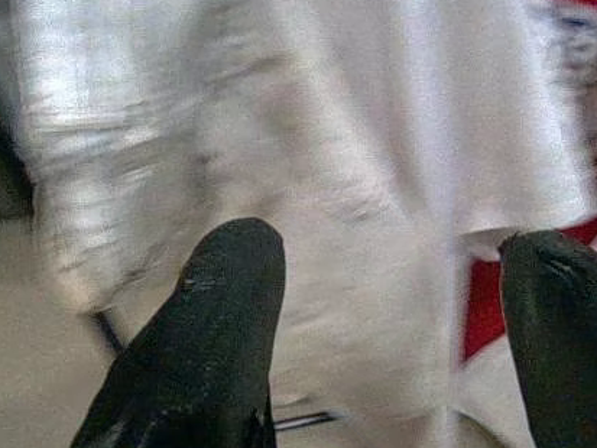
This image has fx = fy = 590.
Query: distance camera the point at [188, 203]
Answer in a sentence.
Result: The estimated depth of the point at [188, 203] from the camera is 38.6 centimeters.
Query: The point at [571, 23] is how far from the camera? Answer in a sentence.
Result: The point at [571, 23] has a depth from the camera of 39.1 centimeters.
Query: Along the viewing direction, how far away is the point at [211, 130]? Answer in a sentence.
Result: The point at [211, 130] has a depth from the camera of 31.1 centimeters.
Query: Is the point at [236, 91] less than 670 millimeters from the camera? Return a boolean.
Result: True
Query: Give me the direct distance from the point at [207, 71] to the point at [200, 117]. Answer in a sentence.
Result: The point at [207, 71] and the point at [200, 117] are 3.3 centimeters apart.
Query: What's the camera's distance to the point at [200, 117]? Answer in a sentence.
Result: From the viewpoint of this photo, the point at [200, 117] is 30.5 centimeters away.
